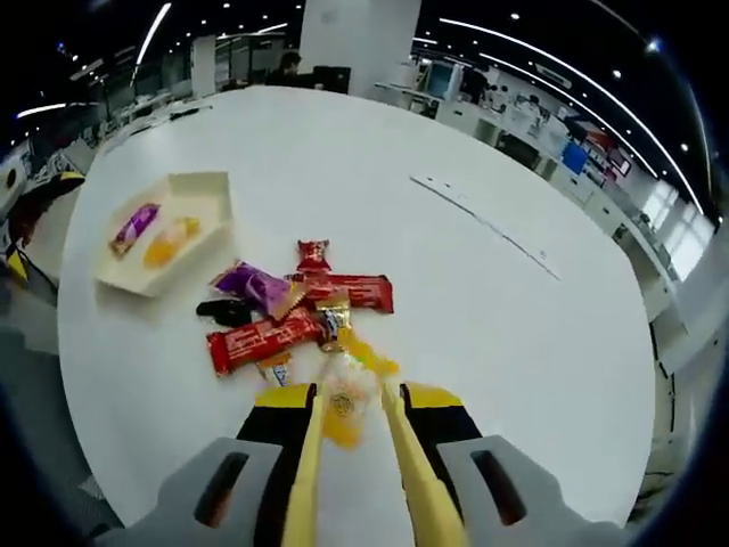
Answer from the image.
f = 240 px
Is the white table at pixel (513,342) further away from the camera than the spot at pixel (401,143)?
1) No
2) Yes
1) No

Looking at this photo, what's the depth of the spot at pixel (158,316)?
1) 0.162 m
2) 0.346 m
1) 0.162 m

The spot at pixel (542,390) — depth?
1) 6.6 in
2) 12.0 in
1) 6.6 in

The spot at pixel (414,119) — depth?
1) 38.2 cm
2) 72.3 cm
2) 72.3 cm

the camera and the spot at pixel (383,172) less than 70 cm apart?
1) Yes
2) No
1) Yes

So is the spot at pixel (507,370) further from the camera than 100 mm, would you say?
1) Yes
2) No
1) Yes

